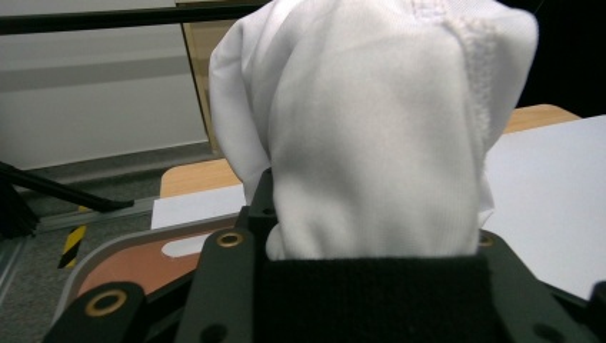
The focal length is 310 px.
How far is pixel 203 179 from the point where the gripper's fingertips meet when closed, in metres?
0.39

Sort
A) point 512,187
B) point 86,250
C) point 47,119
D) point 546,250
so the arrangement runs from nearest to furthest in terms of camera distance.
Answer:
point 546,250 < point 512,187 < point 86,250 < point 47,119

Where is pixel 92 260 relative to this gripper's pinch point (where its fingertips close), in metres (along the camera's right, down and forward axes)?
(-0.167, 0.059, 0.116)

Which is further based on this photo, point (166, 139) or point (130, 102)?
point (166, 139)

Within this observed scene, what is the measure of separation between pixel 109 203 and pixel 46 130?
0.42 m

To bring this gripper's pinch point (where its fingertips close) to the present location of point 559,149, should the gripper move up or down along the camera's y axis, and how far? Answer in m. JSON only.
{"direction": "up", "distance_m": 0.044}

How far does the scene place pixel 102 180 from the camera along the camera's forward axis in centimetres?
139.1

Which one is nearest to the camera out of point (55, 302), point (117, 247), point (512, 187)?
point (117, 247)

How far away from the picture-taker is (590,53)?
104.4cm

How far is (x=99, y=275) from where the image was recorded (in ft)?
0.77

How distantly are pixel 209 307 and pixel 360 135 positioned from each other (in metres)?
0.05

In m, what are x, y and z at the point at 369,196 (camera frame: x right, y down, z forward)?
(0.014, 0.005, 0.067)

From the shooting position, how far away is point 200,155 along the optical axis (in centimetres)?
150.9

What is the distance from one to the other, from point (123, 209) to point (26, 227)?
1.083ft

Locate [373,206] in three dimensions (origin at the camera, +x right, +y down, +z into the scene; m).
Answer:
(0.015, 0.008, 0.067)

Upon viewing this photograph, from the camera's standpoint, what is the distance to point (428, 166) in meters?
0.07

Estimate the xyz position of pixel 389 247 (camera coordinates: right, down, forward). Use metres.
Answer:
(0.018, 0.016, 0.066)

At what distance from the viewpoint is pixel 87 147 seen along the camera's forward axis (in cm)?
135.4

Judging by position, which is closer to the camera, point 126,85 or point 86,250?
point 86,250

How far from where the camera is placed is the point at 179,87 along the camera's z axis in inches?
52.08

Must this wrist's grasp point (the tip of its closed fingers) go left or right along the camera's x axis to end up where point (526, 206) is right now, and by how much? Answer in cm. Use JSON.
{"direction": "right", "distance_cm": 27.9}

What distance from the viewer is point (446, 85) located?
0.06 meters

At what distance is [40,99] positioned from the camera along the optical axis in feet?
3.92

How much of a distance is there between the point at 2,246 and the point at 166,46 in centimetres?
95.8

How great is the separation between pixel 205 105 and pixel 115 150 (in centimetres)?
45.8

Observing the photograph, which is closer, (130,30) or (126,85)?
(130,30)

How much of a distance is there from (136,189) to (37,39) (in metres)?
0.64
